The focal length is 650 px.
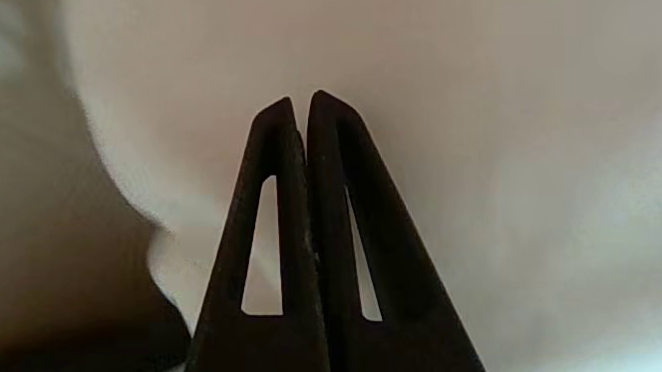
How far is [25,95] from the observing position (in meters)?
0.586

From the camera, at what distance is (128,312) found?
73.4 centimetres

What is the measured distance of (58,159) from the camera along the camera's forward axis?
632 mm

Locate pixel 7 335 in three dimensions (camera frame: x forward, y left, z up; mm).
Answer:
(654, 338, -158)

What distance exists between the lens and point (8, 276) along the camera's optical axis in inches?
25.20

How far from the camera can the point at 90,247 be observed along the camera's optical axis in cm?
68.5

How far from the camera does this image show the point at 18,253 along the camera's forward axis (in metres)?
0.639

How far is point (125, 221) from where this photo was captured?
2.295 ft

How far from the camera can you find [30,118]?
600 mm

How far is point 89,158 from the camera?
642 mm
